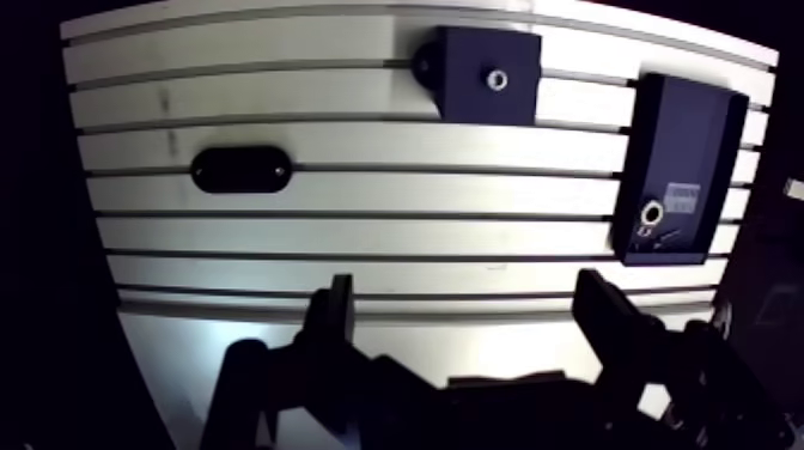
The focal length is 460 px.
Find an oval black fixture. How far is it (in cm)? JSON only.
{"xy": [239, 169], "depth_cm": 42.0}
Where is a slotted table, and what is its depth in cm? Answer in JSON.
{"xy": [359, 236], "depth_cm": 47.2}
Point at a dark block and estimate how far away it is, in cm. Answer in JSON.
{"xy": [461, 75], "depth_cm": 32.8}
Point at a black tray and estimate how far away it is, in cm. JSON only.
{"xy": [692, 120], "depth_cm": 40.1}
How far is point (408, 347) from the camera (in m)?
0.53
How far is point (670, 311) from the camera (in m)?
0.52
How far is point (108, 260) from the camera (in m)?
0.49
